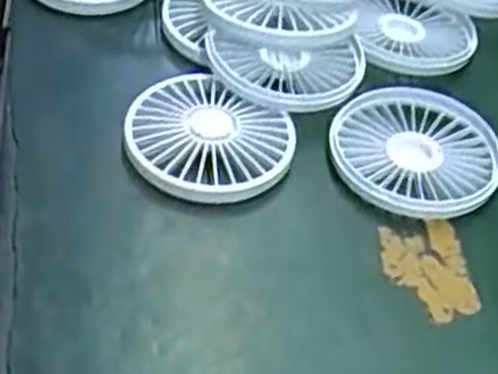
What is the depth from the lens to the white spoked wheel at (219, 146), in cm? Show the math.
Edge pixels: (122, 138), (296, 138)
True span across the view ≈ 9.1 cm
Span in pixels = 296 − 122 = 174 px
Focal length ≈ 840 px
Distance = focal length × true span ÷ span in pixels = 840 × 9.1 ÷ 174 = 43.9 cm
